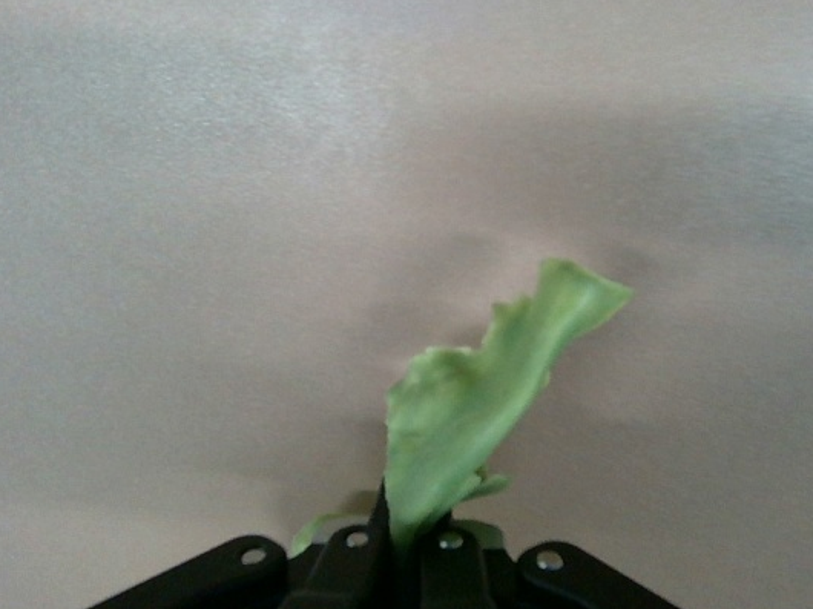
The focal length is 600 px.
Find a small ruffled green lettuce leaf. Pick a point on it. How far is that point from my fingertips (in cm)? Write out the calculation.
Where the fingertips would meet: pixel (418, 513), depth ≈ 16.4 cm
Small ruffled green lettuce leaf: pixel (483, 396), depth ≈ 12.7 cm
Forward = object depth − fingertip depth = 12.7 − 16.4 = -3.7 cm
Right of the fingertips ≈ 1.6 cm
Down from the fingertips ≈ -3.9 cm
Straight-line distance = √(forward² + right² + down²) = √((-3.7)² + 1.6² + (-3.9)²) = 5.6 cm
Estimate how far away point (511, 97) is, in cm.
14.7
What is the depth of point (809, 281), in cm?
15.3
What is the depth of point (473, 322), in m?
0.16
